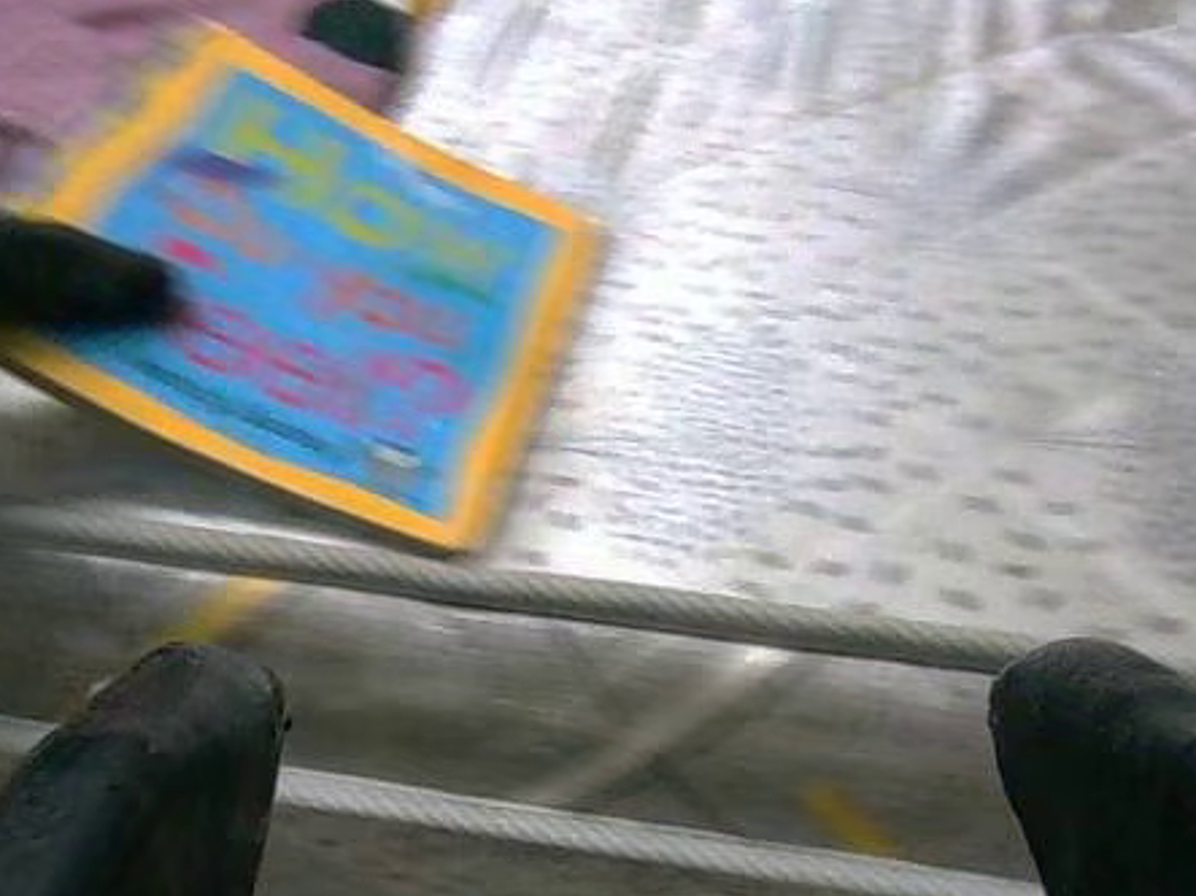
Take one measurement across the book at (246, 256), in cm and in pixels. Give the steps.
Real size ≈ 17.3 cm
Edge pixels: (56, 173), (543, 388)
Size in the image = sqrt((543 - 56)^2 + (388 - 173)^2) = 532 px
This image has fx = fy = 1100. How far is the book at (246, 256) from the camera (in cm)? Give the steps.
Distance = focal length * real size / size in the image = 1100 * 17.3 / 532 = 35.8 cm
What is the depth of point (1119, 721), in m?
0.082
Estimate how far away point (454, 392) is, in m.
0.355
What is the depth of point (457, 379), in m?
0.359
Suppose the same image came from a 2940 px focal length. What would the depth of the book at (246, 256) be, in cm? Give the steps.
Distance = focal length * real size / size in the image = 2940 * 17.3 / 532 = 95.6 cm
